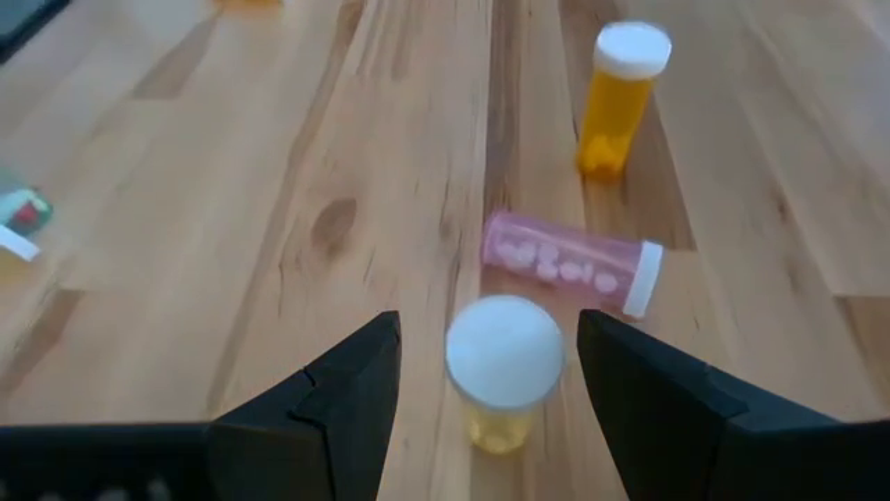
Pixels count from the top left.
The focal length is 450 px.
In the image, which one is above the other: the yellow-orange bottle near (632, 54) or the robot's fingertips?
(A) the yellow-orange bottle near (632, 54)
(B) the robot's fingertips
A
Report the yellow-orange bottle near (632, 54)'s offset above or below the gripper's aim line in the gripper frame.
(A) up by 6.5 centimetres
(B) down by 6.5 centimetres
A
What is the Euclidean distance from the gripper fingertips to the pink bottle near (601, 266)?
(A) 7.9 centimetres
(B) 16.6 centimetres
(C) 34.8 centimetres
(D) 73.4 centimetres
A
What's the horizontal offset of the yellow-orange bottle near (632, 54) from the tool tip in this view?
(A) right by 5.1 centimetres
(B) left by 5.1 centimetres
A
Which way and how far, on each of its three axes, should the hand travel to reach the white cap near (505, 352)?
Right by 0.1 centimetres, then down by 0.0 centimetres, then back by 1.0 centimetres
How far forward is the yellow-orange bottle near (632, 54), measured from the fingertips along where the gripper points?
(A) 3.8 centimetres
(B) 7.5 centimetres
B
